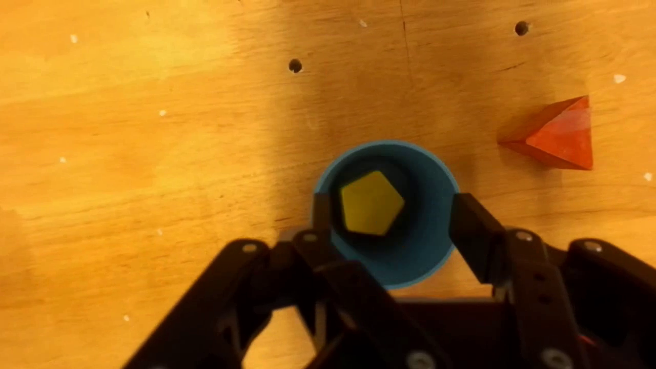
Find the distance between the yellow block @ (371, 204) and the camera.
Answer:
about 9.3 inches
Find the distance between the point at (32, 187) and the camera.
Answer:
about 11.7 inches
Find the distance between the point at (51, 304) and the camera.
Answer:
about 12.0 inches
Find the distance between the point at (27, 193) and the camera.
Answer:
about 11.8 inches
